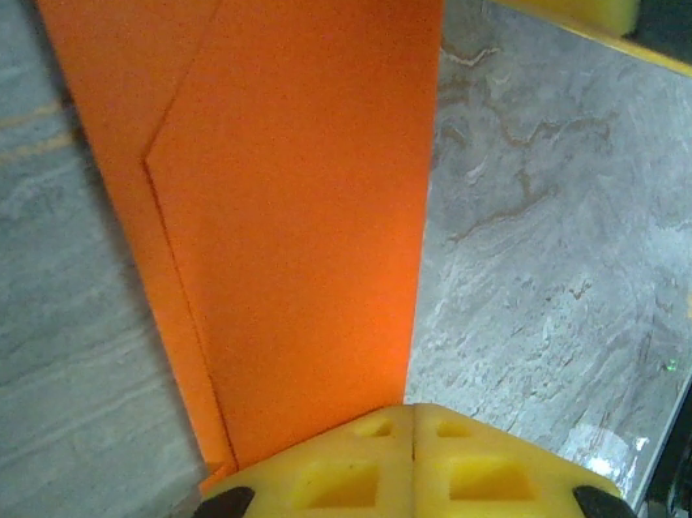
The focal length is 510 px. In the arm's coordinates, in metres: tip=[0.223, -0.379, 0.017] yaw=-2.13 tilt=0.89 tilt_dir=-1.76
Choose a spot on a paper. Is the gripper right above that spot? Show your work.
Paper: pixel (291, 189)
Where the gripper would land: (387, 424)
Gap right in the picture ~ -0.024 m
Gap up in the picture ~ 0.045 m
Picture right, in the arm's axes = (cos(yaw), sin(yaw)) = (cos(-2.13), sin(-2.13)) = (-0.531, -0.848)
Picture up, in the arm's axes = (-sin(yaw), cos(yaw)) = (0.848, -0.531)
Move = gap right * picture right + gap up * picture up = -0.024 * (-0.531, -0.848) + 0.045 * (0.848, -0.531) = (0.051, -0.004) m
Target = tip + move = (0.223, -0.379) + (0.051, -0.004) = (0.274, -0.383) m
Distance to move = sqrt(0.051**2 + (-0.004)**2) = 0.051 m
Lined up (within 0.02 m)? 0.051 >= 0.02, so no
